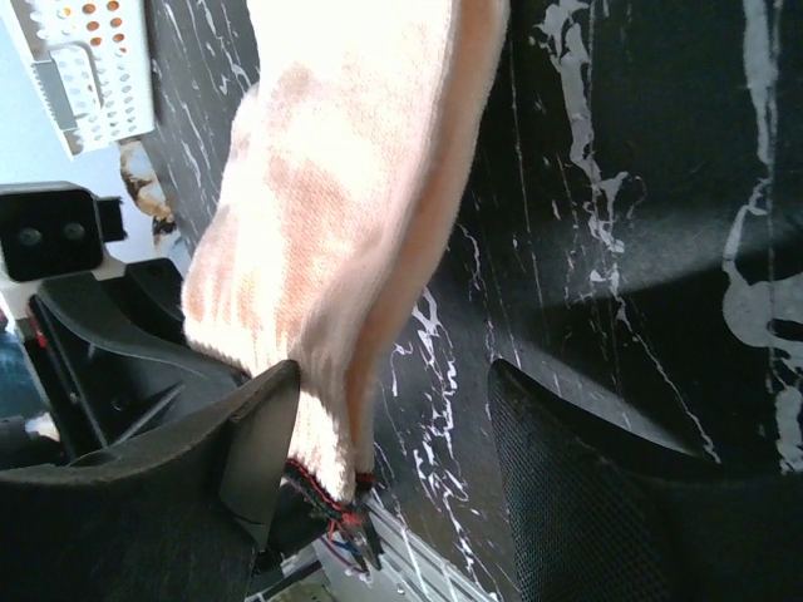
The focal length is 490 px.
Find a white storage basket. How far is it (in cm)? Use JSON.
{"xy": [82, 50], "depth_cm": 35.2}
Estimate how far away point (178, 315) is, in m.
0.208
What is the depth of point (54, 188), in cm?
22.3
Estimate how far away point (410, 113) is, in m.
0.118
